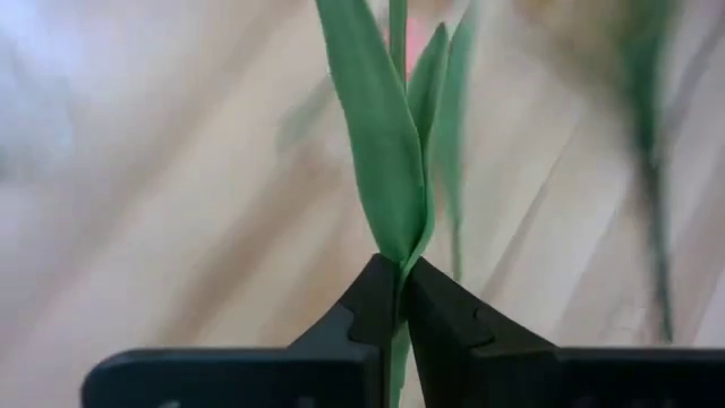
Input: How far off is point [654, 222] from whoever took this picture? No need to be exact.
Output: 9 in.
Input: What's the distance to point [509, 39] from the camera position? No need to be exact.
Output: 10 in.
Input: Point [71, 210] is how far from the camera? No need to be exact.
Output: 8 in.
